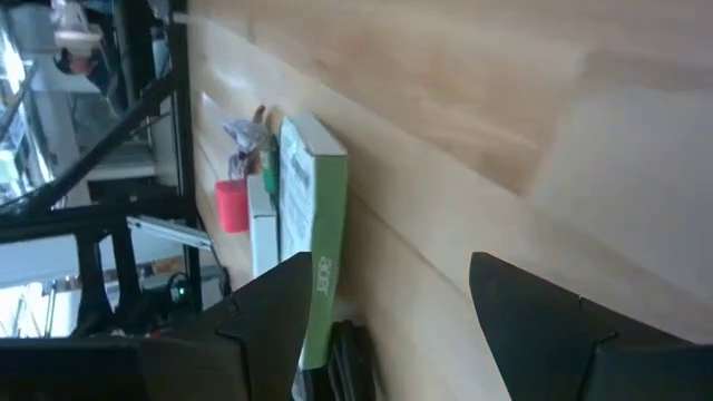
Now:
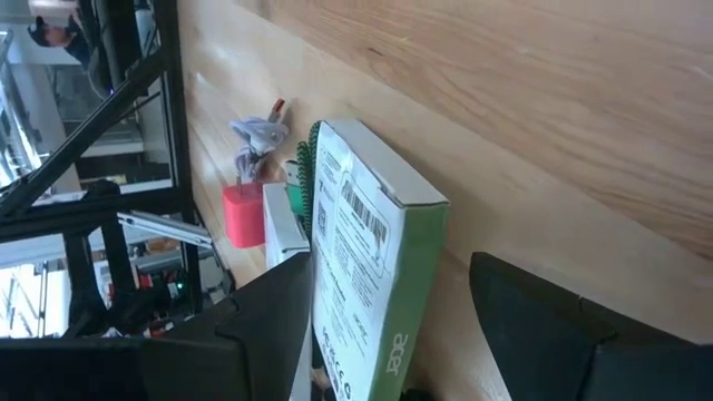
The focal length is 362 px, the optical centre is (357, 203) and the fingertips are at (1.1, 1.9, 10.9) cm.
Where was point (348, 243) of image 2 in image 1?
[294, 200]
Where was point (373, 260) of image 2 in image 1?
[305, 203]
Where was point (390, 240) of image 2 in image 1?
[310, 183]
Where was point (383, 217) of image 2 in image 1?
[307, 169]
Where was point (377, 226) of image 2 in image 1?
[305, 177]
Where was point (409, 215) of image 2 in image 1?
[318, 161]
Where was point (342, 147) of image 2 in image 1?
[293, 130]
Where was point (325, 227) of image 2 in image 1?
[284, 195]
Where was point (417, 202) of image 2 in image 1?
[325, 154]
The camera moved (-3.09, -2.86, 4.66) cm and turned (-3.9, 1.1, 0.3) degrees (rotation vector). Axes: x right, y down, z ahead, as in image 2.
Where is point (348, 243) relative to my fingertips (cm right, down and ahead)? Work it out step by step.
Same point in image 1: (294, 200)
Lens distortion: small
Corrected for the turn = (294, 200) rotated by (3.9, -1.1, -0.3) degrees = (287, 176)
Shift in y = 176 − 243 = -67 px
Pixels from centre = 176 − 203 = -27 px
Depth = (focal length × move down − pixels from centre × move ahead) ÷ shift = (362 × (-2.86) − (-27) × 4.66) ÷ (-67) = (-1035.32 − (-125.82)) ÷ (-67) = -909.5 ÷ (-67) = 13.6 cm
Right of the camera = (x − centre x) × depth ÷ focal length = (348 − 357) × 13.6 ÷ 362 = -0.3 cm
Down from the camera = (y − centre y) × depth ÷ focal length = (243 − 203) × 13.6 ÷ 362 = 1.5 cm
Offset = (right, down, depth) − fingertips = (-0.3, 1.5, 13.6) − (1.1, 1.9, 10.9) = (-1.4, -0.4, 2.7) cm
If I closed now, would that point be between the fingertips? no
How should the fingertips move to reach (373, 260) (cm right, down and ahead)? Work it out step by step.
Same point in image 1: (305, 203)
Lens distortion: small
Corrected for the turn = (305, 203) rotated by (3.9, -1.1, -0.3) degrees = (298, 179)
Shift in y = 179 − 260 = -81 px
Pixels from centre = 179 − 203 = -24 px
Depth = (focal length × move down − pixels from centre × move ahead) ÷ shift = (362 × (-2.86) − (-24) × 4.66) ÷ (-81) = (-1035.32 − (-111.84)) ÷ (-81) = -923.48 ÷ (-81) = 11.4 cm
Right of the camera = (x − centre x) × depth ÷ focal length = (373 − 357) × 11.4 ÷ 362 = 0.5 cm
Down from the camera = (y − centre y) × depth ÷ focal length = (260 − 203) × 11.4 ÷ 362 = 1.8 cm
Offset = (right, down, depth) − fingertips = (0.5, 1.8, 11.4) − (1.1, 1.9, 10.9) = (-0.6, -0.1, 0.5) cm
If I closed now, would that point be between the fingertips? maybe
